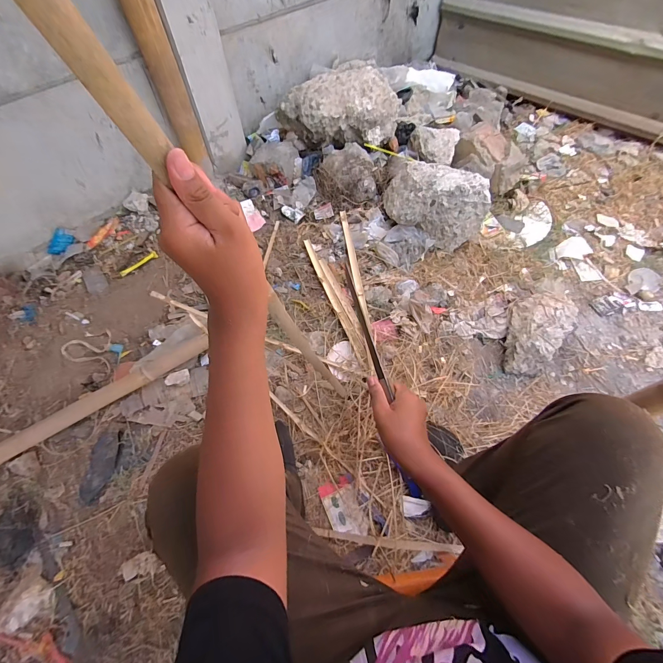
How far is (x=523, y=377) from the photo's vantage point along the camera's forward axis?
3.047ft

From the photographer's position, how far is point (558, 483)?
38.2 cm

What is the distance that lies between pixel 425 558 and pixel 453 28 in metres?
2.29

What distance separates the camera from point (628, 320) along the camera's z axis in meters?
1.03

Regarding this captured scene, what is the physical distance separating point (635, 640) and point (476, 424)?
1.923ft

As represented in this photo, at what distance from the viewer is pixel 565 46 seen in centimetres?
138.5

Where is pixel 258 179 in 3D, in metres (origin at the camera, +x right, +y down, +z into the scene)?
(-0.309, -0.643, 1.357)

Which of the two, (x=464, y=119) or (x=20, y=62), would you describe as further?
(x=464, y=119)

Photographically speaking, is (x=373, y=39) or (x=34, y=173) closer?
(x=34, y=173)

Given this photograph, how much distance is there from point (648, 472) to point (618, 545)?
87 mm

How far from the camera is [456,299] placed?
1.08 meters

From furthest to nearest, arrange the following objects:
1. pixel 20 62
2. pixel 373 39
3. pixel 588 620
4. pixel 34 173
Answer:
pixel 373 39
pixel 34 173
pixel 20 62
pixel 588 620

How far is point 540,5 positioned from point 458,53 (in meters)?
0.43

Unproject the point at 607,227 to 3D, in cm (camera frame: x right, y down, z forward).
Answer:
(104.2, -39.3, 120.7)

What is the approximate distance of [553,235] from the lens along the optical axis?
1.19 m

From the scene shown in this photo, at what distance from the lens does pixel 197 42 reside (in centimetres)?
101.8

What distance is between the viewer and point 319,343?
3.186 feet

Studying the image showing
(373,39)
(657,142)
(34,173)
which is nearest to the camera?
(34,173)

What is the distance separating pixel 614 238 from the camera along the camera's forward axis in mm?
1177

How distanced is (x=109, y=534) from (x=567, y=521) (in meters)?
0.89

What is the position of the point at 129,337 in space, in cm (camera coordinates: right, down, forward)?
(-62.7, 1.8, 99.0)

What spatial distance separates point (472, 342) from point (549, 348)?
203 mm

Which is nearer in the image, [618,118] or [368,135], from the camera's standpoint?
[368,135]
